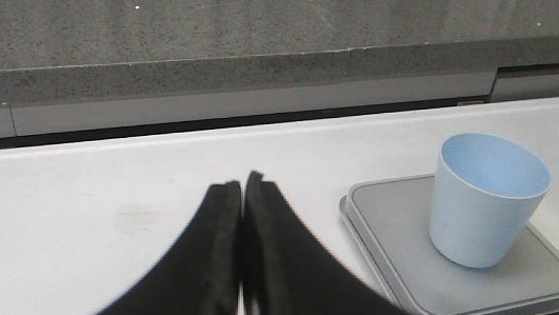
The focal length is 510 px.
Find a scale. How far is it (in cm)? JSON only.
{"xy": [508, 309], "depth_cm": 36.7}
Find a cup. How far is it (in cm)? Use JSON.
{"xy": [492, 182], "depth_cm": 39.9}
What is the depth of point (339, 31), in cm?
62.5
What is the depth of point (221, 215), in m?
0.104
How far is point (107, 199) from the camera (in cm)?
50.0
